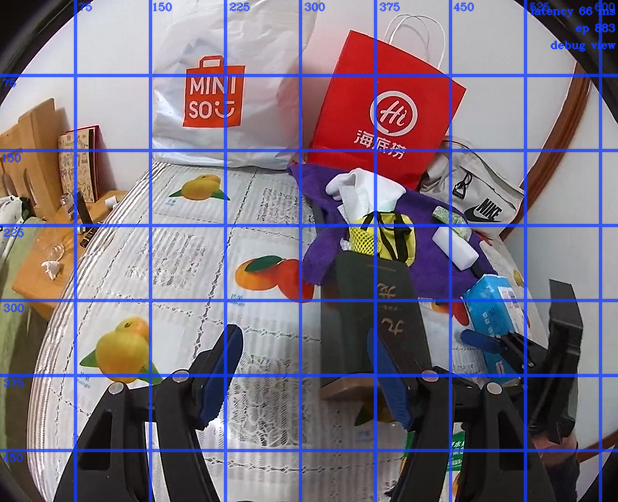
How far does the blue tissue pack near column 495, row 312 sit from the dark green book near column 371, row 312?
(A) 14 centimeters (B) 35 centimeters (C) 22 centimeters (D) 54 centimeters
C
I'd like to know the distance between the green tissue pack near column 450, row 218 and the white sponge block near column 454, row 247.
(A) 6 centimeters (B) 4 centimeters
A
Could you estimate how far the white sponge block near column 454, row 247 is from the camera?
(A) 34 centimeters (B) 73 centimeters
A
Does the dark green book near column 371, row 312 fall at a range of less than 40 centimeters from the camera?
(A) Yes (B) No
A
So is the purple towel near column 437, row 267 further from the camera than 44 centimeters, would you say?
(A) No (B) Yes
A
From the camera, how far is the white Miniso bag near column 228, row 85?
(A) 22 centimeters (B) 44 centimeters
A
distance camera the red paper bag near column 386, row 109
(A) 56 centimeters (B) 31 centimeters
B
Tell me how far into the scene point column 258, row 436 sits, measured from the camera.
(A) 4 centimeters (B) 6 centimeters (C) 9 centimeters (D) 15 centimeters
D
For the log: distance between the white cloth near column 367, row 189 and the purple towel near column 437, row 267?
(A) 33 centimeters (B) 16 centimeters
B
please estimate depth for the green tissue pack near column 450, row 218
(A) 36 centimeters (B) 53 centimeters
A
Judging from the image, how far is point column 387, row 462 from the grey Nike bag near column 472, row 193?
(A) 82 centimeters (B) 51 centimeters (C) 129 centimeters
B
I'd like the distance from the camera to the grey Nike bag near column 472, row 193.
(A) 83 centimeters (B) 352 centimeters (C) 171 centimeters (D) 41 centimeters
D
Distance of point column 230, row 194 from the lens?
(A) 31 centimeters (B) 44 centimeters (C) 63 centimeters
A
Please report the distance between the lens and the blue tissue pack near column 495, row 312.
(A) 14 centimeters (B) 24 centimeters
B
